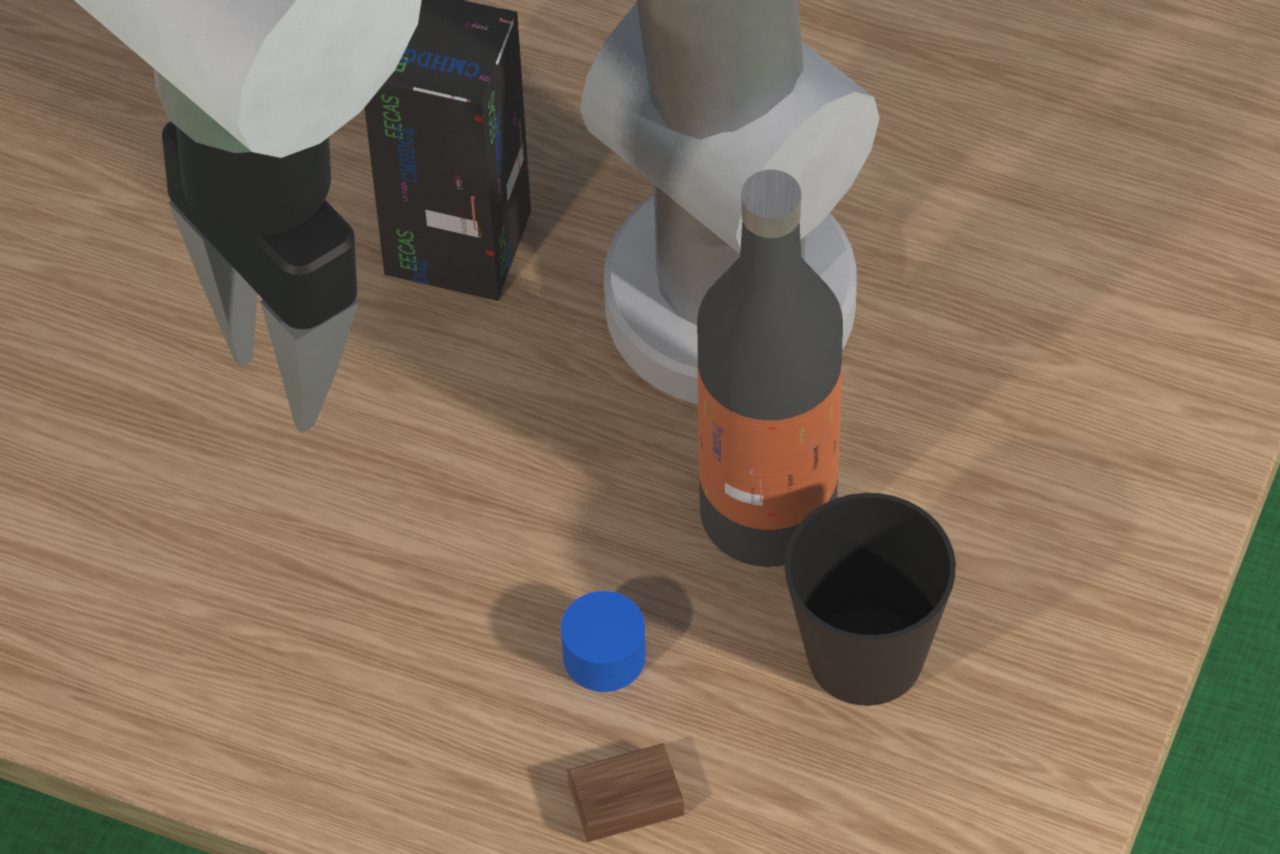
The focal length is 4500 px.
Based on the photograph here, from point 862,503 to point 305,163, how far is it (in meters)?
0.469

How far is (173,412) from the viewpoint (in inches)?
99.99

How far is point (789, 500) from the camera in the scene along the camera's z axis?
2422mm

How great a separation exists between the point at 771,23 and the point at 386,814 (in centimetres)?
47.2

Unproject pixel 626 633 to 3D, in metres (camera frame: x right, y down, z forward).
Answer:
(-0.007, 0.111, 2.421)

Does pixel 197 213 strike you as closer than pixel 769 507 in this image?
Yes

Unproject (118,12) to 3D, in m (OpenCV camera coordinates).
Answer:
(-0.227, -0.180, 1.959)

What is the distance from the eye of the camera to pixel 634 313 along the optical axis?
2528 millimetres

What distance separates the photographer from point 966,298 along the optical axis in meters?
2.571

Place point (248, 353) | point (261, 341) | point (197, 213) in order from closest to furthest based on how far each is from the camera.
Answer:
point (197, 213) < point (248, 353) < point (261, 341)

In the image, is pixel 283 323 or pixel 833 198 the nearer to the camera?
pixel 283 323

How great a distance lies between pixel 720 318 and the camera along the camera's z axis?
231.7 cm

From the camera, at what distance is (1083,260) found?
258.3cm

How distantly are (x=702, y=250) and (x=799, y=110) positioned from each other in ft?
0.446

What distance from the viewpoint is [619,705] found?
7.984 ft

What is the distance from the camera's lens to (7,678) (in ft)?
8.037

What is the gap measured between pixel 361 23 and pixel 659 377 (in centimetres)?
60.4
